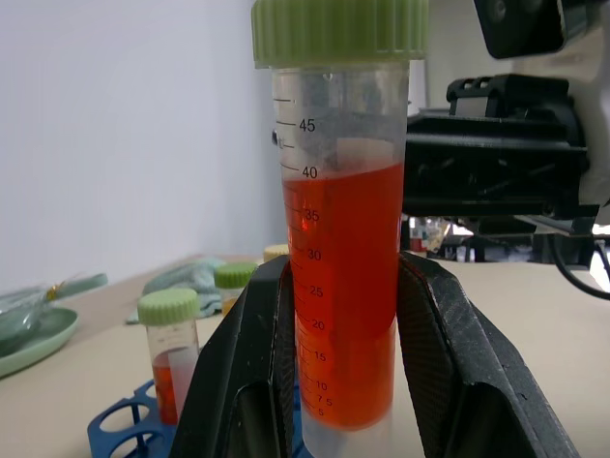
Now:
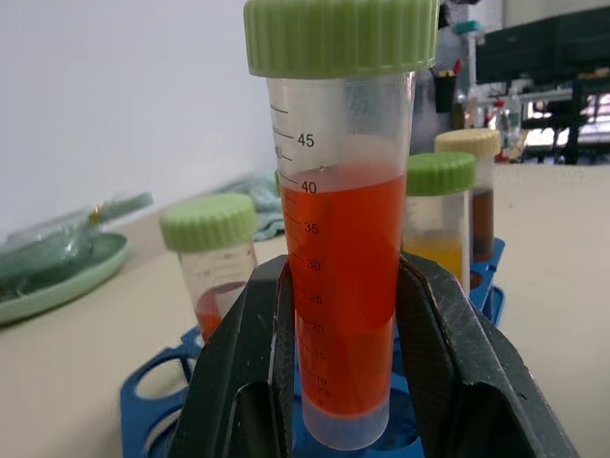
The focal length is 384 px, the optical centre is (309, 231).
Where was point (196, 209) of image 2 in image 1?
[161, 298]
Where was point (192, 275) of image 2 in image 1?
[153, 340]
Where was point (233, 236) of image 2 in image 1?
[183, 316]
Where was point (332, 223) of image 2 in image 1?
moved
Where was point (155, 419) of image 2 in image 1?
[116, 444]
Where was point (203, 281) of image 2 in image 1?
[160, 345]
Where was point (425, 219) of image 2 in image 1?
hidden
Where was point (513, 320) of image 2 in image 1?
hidden
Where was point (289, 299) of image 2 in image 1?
on the gripper
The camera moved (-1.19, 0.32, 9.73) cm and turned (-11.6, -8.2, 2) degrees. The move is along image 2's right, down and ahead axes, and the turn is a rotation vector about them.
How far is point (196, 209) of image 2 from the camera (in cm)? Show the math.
Same point in image 1: (161, 298)
Lens distortion: small
Without the rotation = (161, 298) rotated by (11.6, 8.2, -2) degrees = (224, 222)
Disparity in x = 224 − 196 = 28 px
Pixels from centre = 224 − 309 = -85 px
Depth = (focal length × move right − pixels from centre × move ahead) / disparity = (384 × (-1.19) − (-85) × 9.73) / 28 = (-456.96 − (-827.05)) / 28 = 370.09 / 28 = 13.2 cm
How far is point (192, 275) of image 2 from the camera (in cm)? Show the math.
Same point in image 1: (153, 340)
Lens distortion: small
Without the rotation = (153, 340) rotated by (11.6, 8.2, -2) degrees = (221, 260)
Disparity in x = 221 − 192 = 29 px
Pixels from centre = 221 − 309 = -88 px
Depth = (focal length × move right − pixels from centre × move ahead) / disparity = (384 × (-1.19) − (-88) × 9.73) / 29 = (-456.96 − (-856.24)) / 29 = 399.28 / 29 = 13.8 cm
